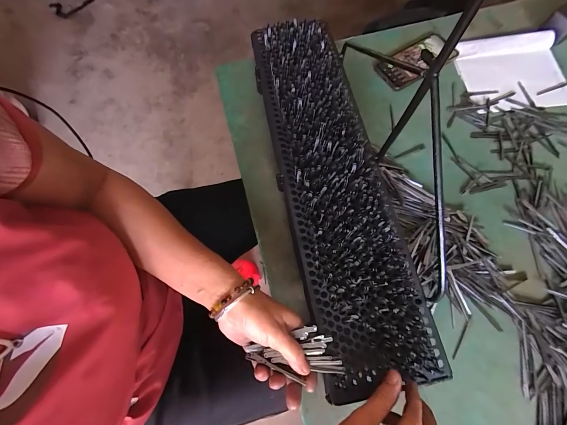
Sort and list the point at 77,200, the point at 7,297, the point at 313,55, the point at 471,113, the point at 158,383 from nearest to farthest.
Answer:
the point at 7,297 → the point at 77,200 → the point at 158,383 → the point at 313,55 → the point at 471,113

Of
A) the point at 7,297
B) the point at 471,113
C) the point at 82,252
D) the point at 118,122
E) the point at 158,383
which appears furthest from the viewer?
the point at 118,122

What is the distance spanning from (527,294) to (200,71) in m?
1.460

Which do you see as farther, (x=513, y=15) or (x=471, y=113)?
(x=513, y=15)

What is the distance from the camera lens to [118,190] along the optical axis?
31.8 cm

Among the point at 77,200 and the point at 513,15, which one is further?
the point at 513,15

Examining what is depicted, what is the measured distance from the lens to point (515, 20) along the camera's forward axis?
2.059 feet

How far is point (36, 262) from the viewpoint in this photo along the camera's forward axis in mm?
202

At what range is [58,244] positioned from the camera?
21.7cm

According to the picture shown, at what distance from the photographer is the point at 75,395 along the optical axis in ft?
0.678

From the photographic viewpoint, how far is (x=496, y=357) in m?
0.378

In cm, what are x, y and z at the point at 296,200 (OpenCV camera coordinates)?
(1.9, -1.7, 39.8)

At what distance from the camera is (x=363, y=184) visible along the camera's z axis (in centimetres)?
38.3

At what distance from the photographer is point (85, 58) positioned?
150.2 centimetres

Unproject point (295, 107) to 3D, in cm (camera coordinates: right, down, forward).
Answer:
(1.9, -16.5, 43.3)

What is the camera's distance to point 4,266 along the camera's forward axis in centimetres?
18.6

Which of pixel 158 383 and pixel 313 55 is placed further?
pixel 313 55

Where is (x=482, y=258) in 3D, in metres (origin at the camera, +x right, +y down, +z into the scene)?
(0.301, 0.069, 0.417)

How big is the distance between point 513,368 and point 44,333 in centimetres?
53.0

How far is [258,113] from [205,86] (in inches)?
37.92

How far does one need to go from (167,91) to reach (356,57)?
111.6cm

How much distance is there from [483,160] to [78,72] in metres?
1.882

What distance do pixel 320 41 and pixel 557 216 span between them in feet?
1.611
